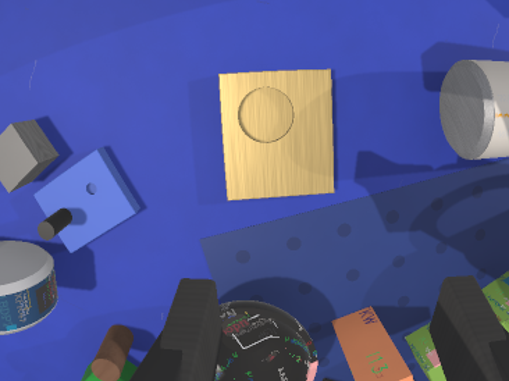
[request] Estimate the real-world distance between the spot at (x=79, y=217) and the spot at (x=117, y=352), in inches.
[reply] 3.9 in.
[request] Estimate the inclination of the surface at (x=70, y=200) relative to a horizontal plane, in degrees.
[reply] 1 deg.
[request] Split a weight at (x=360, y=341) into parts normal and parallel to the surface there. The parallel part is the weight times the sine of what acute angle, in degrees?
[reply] 90 deg.
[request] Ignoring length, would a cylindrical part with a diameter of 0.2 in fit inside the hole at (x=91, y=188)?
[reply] Yes.
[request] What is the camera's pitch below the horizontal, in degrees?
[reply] 76 deg.
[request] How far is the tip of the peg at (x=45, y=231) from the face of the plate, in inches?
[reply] 1.2 in.
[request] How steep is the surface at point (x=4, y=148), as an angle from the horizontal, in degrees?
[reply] 0 deg.
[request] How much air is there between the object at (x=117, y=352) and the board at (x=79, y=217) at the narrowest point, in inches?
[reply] 2.7 in.
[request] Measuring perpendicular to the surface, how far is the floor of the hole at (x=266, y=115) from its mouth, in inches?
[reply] 0.2 in.
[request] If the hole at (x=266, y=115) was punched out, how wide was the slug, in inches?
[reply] 1.4 in.
